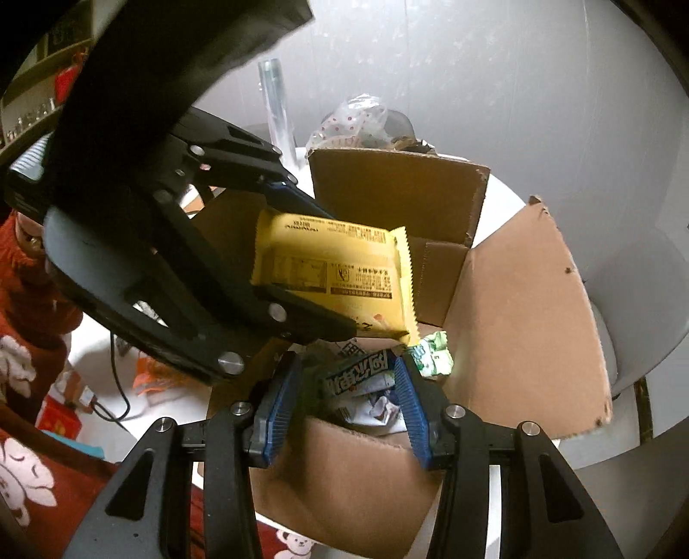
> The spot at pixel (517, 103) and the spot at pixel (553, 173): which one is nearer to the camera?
The spot at pixel (517, 103)
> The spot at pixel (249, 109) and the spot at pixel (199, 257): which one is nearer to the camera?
The spot at pixel (199, 257)
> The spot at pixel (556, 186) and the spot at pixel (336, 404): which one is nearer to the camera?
The spot at pixel (336, 404)
